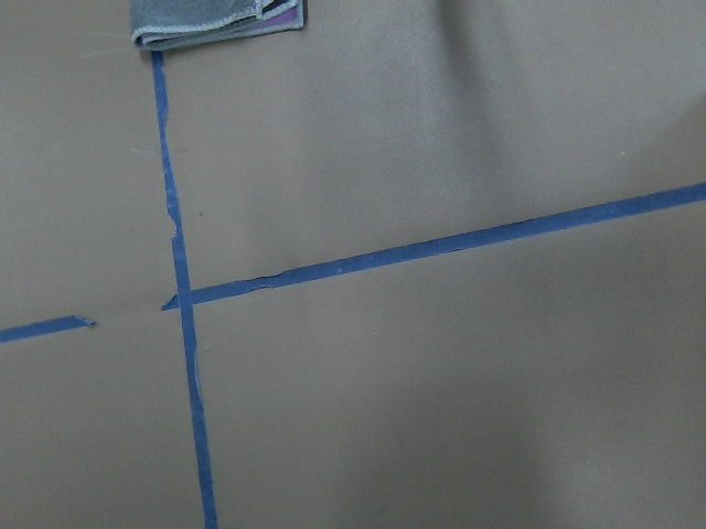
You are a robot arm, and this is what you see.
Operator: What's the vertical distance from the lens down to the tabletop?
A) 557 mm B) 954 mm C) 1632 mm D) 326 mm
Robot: D
